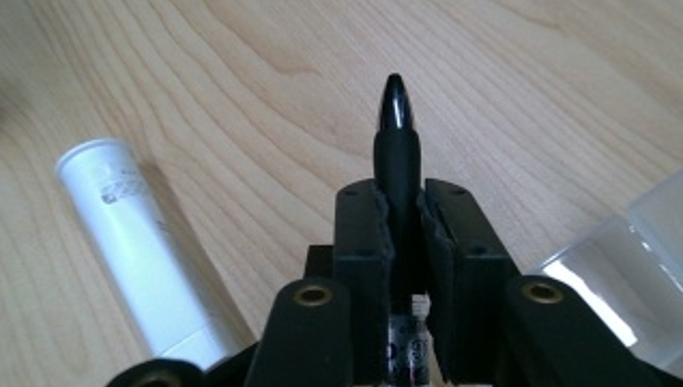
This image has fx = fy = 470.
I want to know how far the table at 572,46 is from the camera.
Roughly 0.195 m

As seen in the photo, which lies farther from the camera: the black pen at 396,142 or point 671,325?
Point 671,325

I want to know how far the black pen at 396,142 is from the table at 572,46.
Roughly 0.137 m

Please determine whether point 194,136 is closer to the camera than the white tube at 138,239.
No

